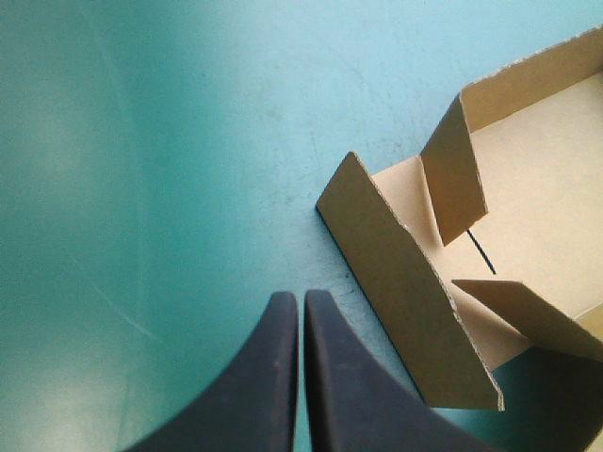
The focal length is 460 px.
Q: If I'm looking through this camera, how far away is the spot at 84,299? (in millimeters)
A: Approx. 362 mm.
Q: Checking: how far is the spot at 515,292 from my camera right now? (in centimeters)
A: Approx. 30.3 cm.
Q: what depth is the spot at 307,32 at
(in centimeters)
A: Approx. 45.2 cm.
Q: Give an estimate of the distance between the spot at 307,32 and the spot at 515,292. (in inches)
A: Approx. 11.7 in.
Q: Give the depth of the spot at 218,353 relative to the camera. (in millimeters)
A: Approx. 355 mm.
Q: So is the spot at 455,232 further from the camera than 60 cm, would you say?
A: No.
